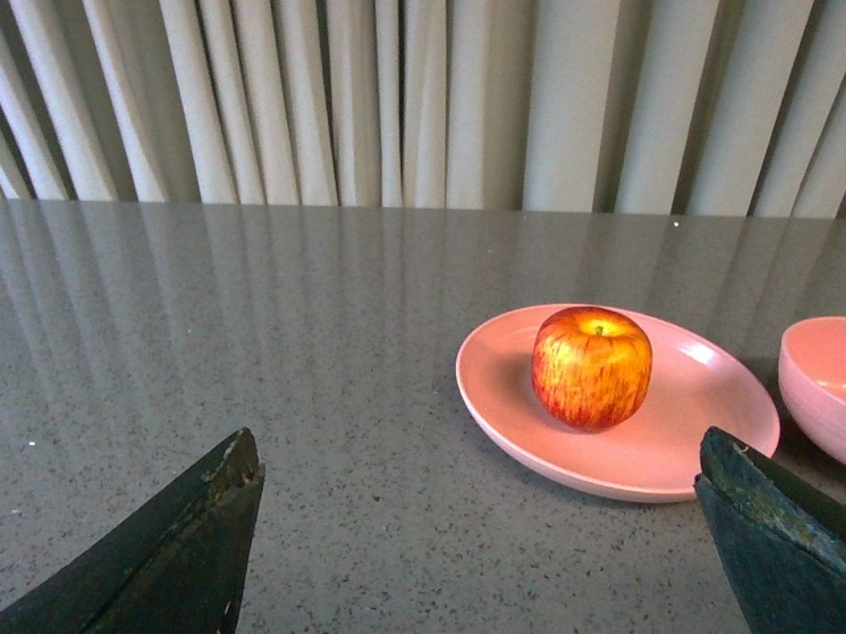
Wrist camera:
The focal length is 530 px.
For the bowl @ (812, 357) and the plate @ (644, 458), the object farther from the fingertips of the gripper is the bowl.
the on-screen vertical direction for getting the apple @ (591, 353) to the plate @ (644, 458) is down
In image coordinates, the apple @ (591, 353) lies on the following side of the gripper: right.
